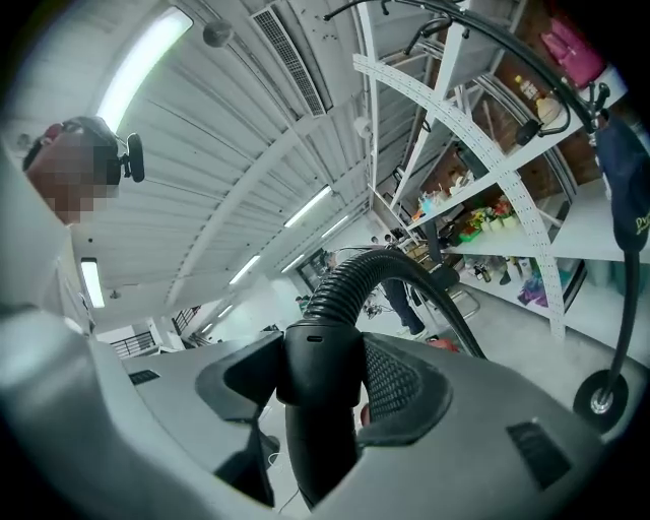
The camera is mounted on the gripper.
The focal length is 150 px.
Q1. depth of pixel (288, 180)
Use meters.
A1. around 2.66m

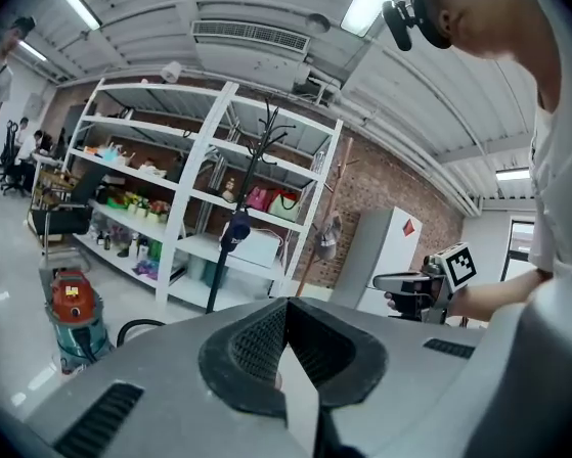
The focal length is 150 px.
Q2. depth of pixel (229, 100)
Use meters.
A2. around 1.02m

